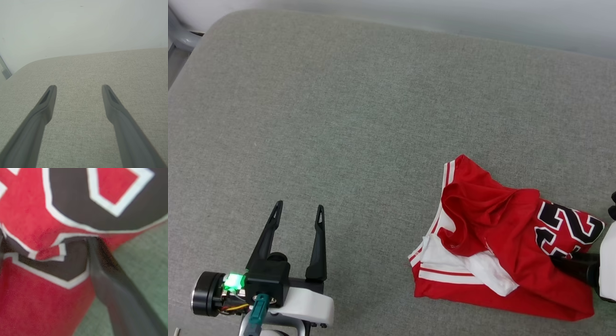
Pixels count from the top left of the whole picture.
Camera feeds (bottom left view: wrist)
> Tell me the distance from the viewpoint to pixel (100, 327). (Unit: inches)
around 3.7 inches
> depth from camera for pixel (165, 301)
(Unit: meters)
around 0.080 meters
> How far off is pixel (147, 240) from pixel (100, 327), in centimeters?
around 4.2 centimeters
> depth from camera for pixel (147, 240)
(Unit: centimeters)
around 7.7 centimeters
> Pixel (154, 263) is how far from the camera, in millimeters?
around 78 millimeters
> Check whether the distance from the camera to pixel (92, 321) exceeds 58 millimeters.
yes
